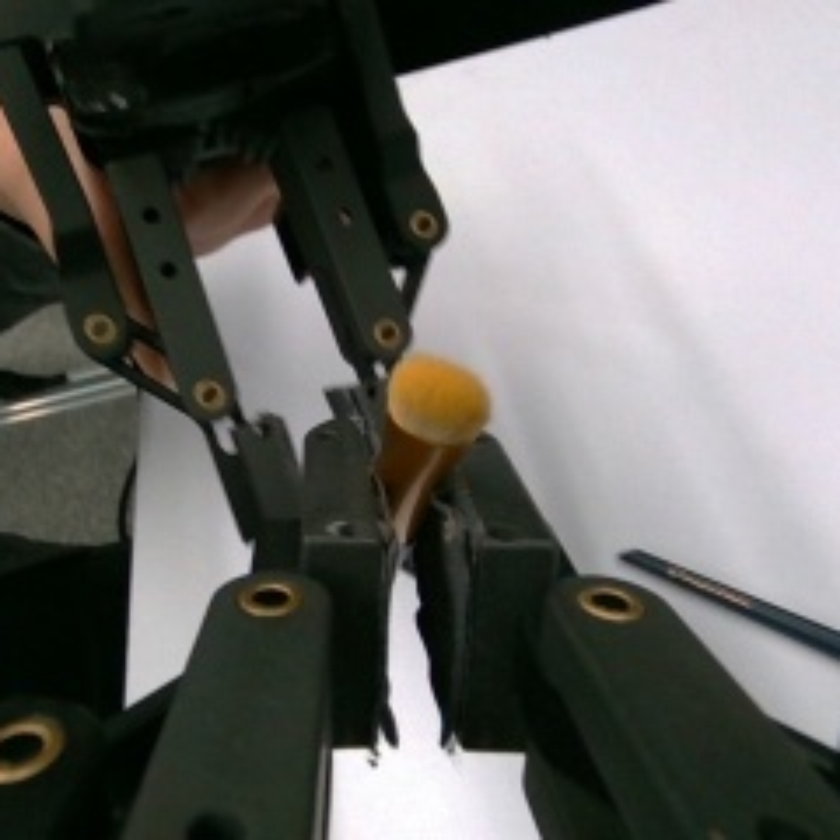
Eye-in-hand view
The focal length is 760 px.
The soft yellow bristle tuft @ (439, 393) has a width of 1.1 cm.
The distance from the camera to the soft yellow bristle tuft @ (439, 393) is 8.3 cm.
